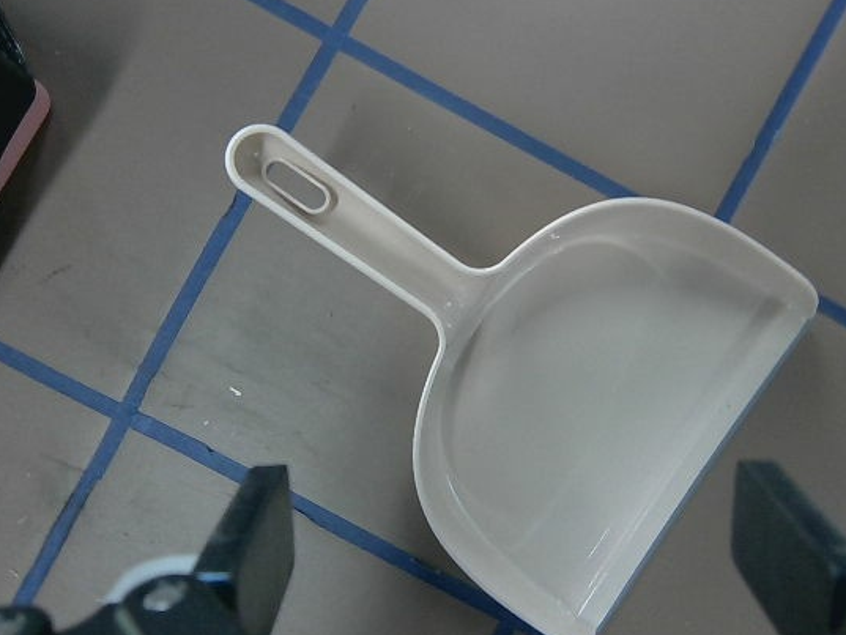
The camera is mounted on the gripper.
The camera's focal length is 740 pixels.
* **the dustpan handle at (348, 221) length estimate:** 5 in
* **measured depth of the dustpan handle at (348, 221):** 14 in
